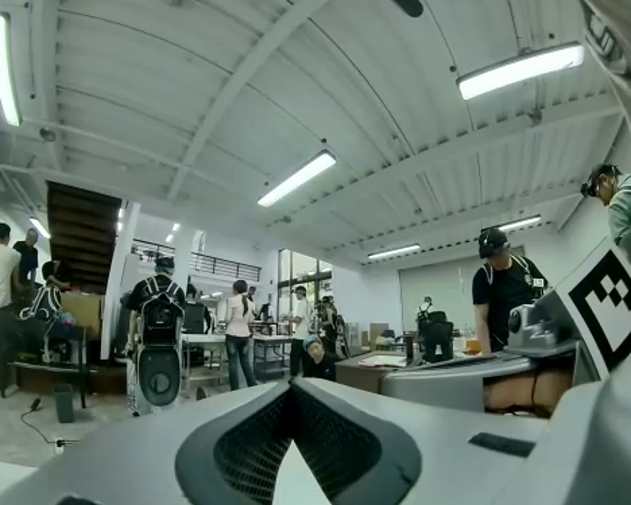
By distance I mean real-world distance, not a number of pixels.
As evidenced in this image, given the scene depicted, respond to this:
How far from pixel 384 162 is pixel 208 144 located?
2.038 meters

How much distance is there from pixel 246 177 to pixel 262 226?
137.0 centimetres

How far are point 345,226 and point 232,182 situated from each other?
7.365 ft

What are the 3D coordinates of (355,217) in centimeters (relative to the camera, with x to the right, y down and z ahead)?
(71.3, -63.2, 365.0)

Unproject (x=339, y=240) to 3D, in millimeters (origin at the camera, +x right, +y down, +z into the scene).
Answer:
(535, -279, 4631)

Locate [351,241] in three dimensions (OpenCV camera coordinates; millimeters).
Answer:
(822, -254, 4695)

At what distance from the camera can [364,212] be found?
348.8 cm

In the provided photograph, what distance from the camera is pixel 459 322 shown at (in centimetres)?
447.5

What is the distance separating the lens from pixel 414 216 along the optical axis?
3563mm

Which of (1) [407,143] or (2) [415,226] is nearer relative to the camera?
(1) [407,143]

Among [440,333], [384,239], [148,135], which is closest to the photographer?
[148,135]

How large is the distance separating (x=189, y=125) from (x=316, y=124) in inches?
49.86

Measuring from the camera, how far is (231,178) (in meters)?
2.534

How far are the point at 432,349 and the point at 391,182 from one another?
261.7 cm

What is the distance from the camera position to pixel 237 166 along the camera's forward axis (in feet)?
7.657

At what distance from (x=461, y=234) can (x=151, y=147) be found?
5.763 meters

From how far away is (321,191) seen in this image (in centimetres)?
294.0

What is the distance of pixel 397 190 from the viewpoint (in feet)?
9.461

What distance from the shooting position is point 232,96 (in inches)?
53.11

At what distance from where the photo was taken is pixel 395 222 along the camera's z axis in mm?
3823

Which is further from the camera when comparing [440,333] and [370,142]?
[440,333]

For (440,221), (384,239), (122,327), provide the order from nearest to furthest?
(122,327)
(440,221)
(384,239)

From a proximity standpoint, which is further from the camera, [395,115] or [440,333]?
[440,333]
